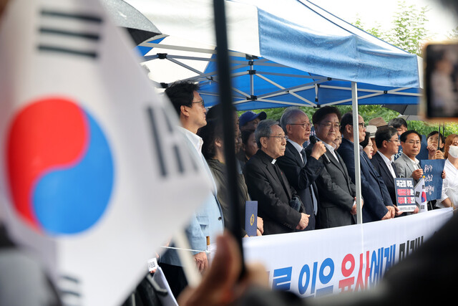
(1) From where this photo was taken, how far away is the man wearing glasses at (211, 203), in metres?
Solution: About 4.245 metres from the camera.
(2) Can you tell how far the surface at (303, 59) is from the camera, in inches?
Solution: I'd estimate 194.9 inches.
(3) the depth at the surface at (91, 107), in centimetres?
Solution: I'd estimate 279.9 centimetres.
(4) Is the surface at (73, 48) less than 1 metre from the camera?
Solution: no
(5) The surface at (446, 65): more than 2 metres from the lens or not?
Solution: yes
